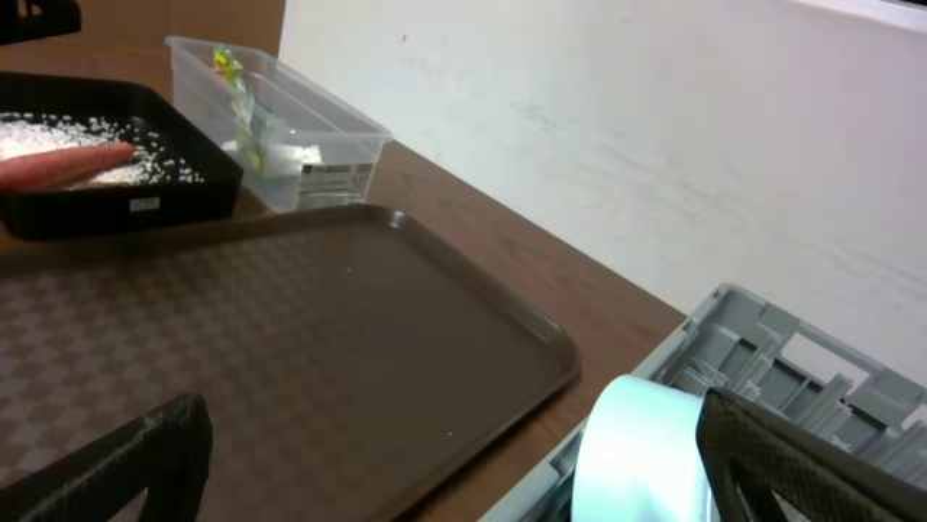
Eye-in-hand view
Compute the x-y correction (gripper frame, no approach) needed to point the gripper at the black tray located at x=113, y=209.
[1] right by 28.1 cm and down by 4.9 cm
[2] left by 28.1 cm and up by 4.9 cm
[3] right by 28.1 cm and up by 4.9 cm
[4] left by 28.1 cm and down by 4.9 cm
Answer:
[4] left by 28.1 cm and down by 4.9 cm
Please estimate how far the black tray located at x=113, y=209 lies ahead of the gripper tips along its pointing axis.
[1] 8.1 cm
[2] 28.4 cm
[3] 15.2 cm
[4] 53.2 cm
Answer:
[2] 28.4 cm
